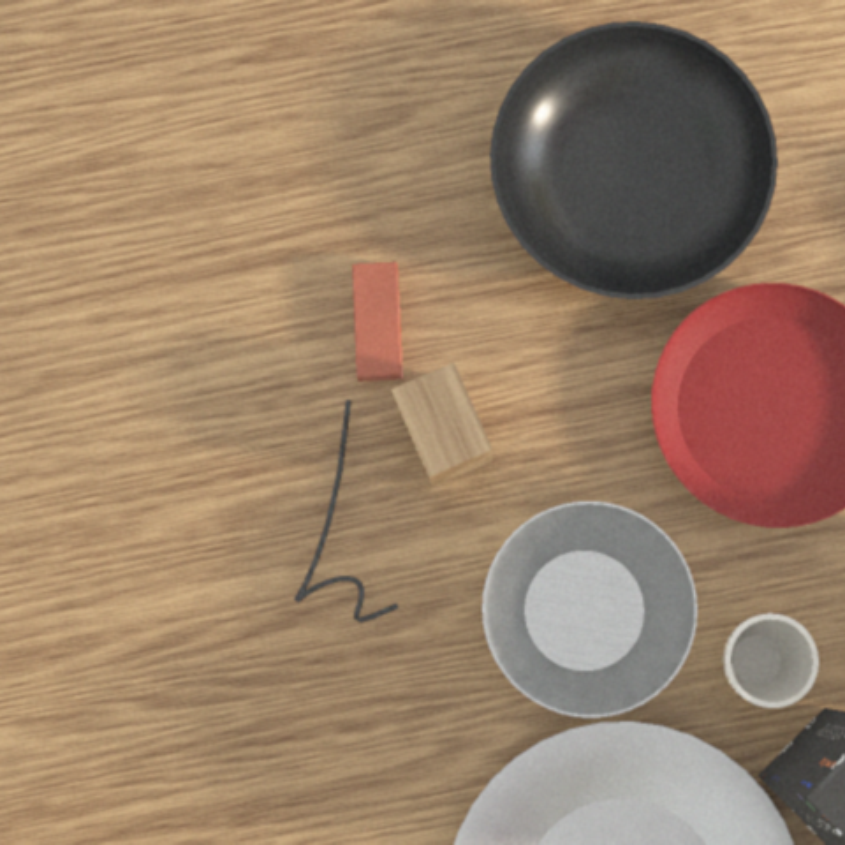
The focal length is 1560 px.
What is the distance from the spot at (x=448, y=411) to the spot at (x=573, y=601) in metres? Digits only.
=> 0.132
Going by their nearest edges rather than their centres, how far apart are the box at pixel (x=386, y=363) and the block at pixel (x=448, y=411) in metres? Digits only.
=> 0.012
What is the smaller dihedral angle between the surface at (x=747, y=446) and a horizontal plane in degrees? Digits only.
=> 0
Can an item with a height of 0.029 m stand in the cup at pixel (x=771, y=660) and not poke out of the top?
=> Yes.
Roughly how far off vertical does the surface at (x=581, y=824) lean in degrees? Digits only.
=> 90
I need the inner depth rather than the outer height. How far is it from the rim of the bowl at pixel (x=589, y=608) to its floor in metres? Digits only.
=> 0.048
